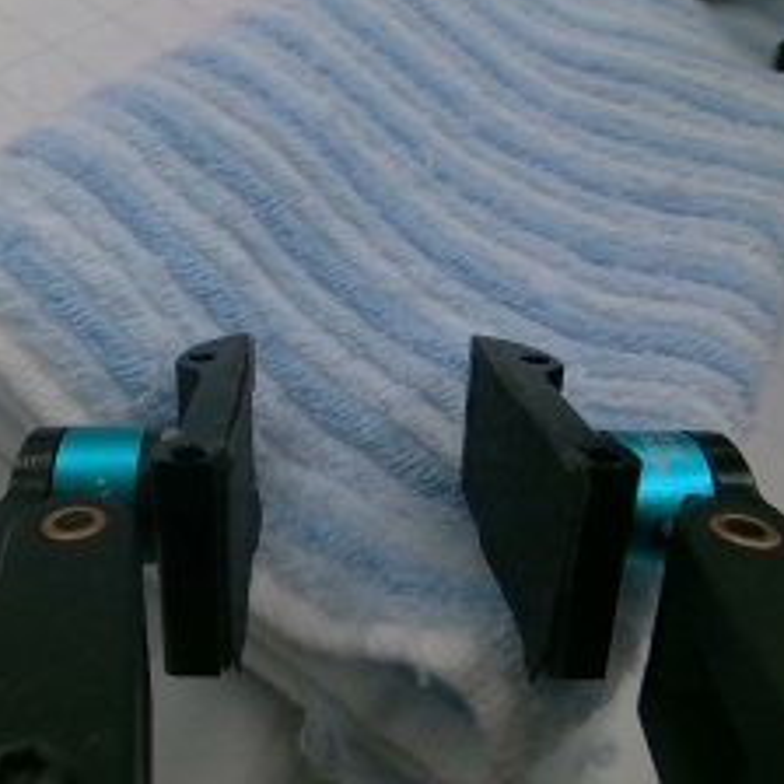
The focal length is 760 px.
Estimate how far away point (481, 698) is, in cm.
8.1
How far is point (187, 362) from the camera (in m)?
0.089
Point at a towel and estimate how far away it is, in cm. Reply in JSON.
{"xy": [484, 145], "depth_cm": 15.8}
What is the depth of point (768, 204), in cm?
14.8
